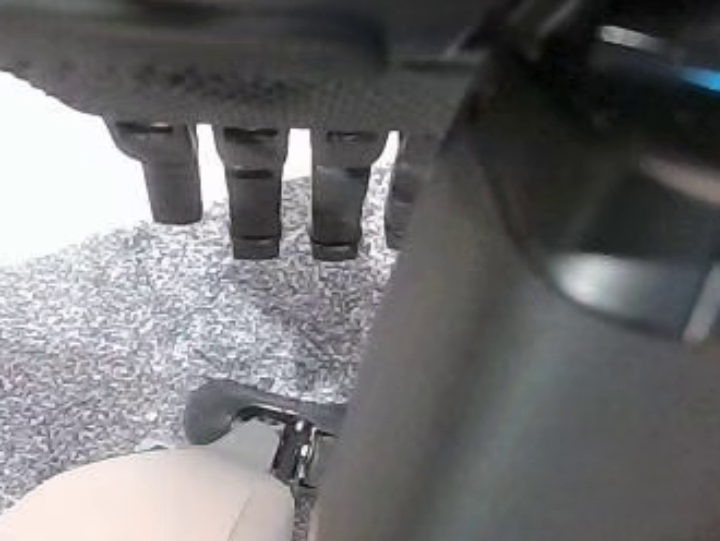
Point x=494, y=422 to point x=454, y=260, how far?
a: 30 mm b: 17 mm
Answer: b: 17 mm
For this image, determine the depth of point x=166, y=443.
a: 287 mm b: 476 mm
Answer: b: 476 mm
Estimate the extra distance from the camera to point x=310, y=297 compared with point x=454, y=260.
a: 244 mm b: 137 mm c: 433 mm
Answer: c: 433 mm
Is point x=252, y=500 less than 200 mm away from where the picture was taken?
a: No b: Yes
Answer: a: No
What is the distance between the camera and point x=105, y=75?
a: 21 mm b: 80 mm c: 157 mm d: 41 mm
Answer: b: 80 mm
